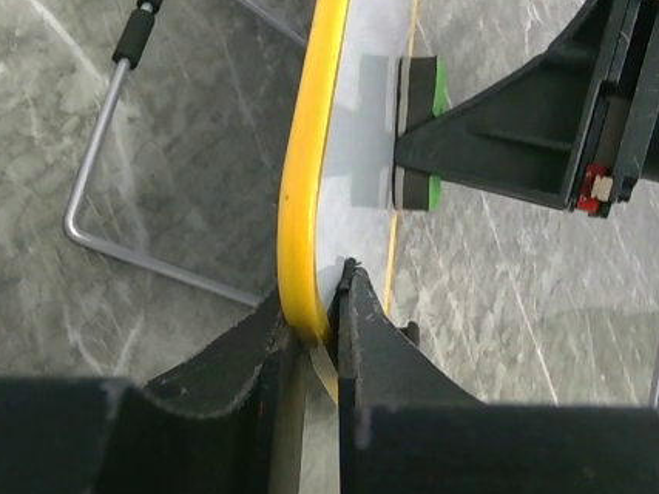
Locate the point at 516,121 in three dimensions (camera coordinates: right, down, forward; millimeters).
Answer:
(80, -54, 254)

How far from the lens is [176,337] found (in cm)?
24.7

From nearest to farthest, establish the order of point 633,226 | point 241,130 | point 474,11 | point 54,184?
point 54,184
point 241,130
point 474,11
point 633,226

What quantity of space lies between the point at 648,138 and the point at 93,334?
0.222 metres

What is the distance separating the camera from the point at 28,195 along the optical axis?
0.722 feet

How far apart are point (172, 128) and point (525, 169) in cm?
15.5

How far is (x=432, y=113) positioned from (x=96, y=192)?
0.485 ft

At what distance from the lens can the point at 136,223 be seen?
0.805 ft

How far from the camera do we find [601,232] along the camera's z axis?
0.552 m

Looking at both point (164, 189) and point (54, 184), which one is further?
point (164, 189)

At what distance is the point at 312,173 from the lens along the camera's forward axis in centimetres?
10.1

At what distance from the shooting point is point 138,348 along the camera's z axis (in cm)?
23.6

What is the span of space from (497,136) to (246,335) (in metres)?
0.189

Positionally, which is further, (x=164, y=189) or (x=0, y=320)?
(x=164, y=189)

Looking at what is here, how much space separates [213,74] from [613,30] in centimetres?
17.8

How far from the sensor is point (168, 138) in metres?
0.264

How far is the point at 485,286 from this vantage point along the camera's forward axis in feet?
1.323

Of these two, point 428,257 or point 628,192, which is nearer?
point 628,192

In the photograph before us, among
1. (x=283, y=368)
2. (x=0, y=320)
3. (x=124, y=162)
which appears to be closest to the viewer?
(x=283, y=368)

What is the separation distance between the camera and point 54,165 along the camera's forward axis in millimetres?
228

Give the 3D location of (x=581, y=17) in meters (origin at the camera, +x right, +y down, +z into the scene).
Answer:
(0.101, -0.092, 0.234)

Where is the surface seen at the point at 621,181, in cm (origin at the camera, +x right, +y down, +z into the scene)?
(11.4, -2.6, 23.0)

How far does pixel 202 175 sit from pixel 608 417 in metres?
0.252
